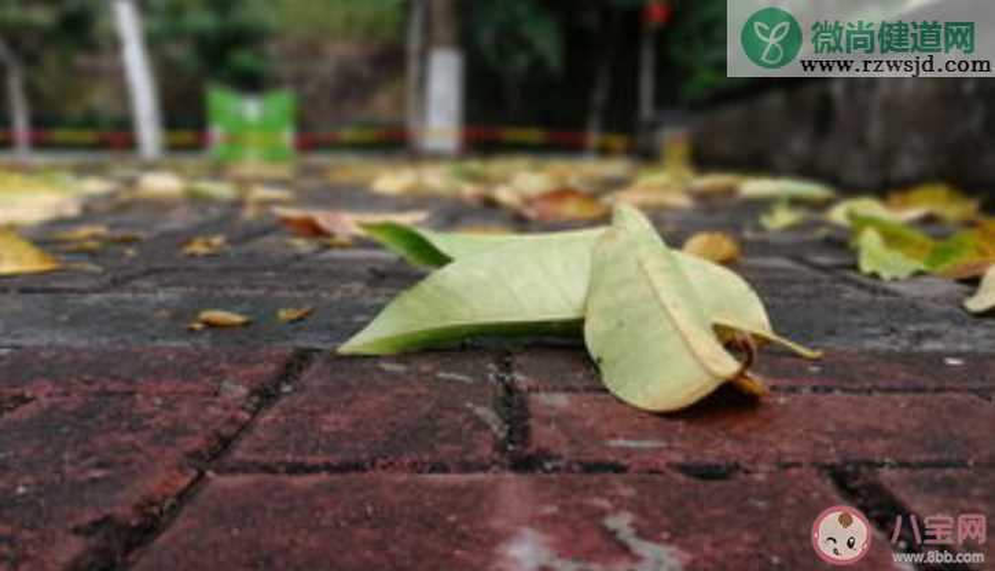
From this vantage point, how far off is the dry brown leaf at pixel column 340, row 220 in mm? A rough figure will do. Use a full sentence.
The distance between the lens and the dry brown leaf at pixel column 340, row 220 is 1418 mm.
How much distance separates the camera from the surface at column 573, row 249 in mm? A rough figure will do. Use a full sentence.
Measured from the camera, the surface at column 573, row 249 is 1050 mm away.
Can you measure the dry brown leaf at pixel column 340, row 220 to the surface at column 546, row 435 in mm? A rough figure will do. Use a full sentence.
Between the dry brown leaf at pixel column 340, row 220 and the surface at column 546, row 435, the distance is 531 mm.
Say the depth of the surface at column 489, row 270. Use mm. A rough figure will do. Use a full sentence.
The range from the camera to the surface at column 489, row 270 is 1015 mm.
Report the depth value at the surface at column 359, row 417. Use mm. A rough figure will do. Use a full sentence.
From where the picture was taken, the surface at column 359, row 417 is about 958 mm away.
